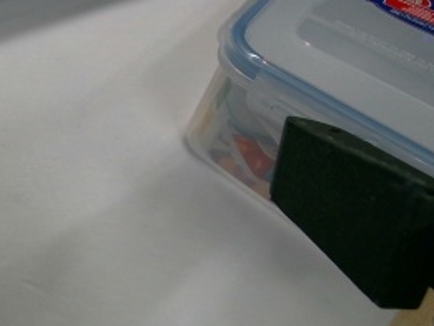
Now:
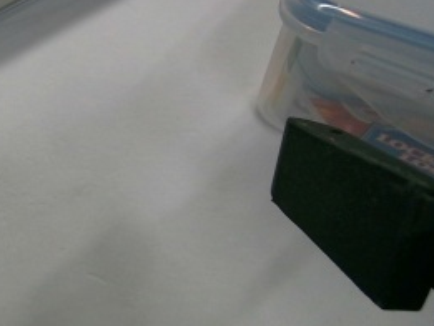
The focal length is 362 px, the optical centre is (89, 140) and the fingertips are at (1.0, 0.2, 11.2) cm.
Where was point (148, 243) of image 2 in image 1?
[81, 253]
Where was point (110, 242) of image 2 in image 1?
[44, 250]
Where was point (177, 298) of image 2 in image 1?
[104, 306]
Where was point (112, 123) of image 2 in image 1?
[53, 135]
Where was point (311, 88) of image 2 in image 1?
[234, 126]
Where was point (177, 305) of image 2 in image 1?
[104, 313]
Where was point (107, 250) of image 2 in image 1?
[41, 258]
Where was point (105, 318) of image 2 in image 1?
out of view
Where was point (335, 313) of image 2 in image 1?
[238, 320]
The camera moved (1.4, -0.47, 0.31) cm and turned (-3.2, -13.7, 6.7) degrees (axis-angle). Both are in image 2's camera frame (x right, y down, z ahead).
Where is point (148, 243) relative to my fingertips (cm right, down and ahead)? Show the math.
Match in image 1: (81, 253)
Lens distortion: small
Corrected for the turn = (81, 253) rotated by (3.2, 13.7, -6.7) degrees = (180, 229)
Parallax in x = 180 - 148 = 32 px
Pixels from centre = 180 - 89 = 91 px
Depth = (focal length * move right - pixels from centre * move ahead) / parallax = (362 * 1.4 - 91 * 0.31) / 32 = (506.8 - 28.21) / 32 = 478.59 / 32 = 15.0 cm
Right of the camera = (x - centre x) * depth / focal length = (148 - 89) * 15.0 / 362 = 2.4 cm
Down from the camera = (y - centre y) * depth / focal length = (243 - 140) * 15.0 / 362 = 4.3 cm
From the fingertips = (right, down, depth) - fingertips = (2.4, 4.3, 15.0) - (1.0, 0.2, 11.2) = (1.4, 4.1, 3.8) cm
Would the fingertips close on that exact spot? no
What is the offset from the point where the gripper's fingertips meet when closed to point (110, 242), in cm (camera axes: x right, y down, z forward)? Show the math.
Match in image 1: (44, 250)
Lens distortion: small
Corrected for the turn = (44, 250) rotated by (3.2, 13.7, -6.7) degrees = (143, 228)
Parallax in x = 143 - 110 = 33 px
Pixels from centre = 143 - 89 = 54 px
Depth = (focal length * move right - pixels from centre * move ahead) / parallax = (362 * 1.4 - 54 * 0.31) / 33 = (506.8 - 16.74) / 33 = 490.06 / 33 = 14.9 cm
Right of the camera = (x - centre x) * depth / focal length = (110 - 89) * 14.9 / 362 = 0.9 cm
Down from the camera = (y - centre y) * depth / focal length = (242 - 140) * 14.9 / 362 = 4.2 cm
From the fingertips = (right, down, depth) - fingertips = (0.9, 4.2, 14.9) - (1.0, 0.2, 11.2) = (-0.1, 4.0, 3.7) cm
Would the fingertips close on that exact spot? no
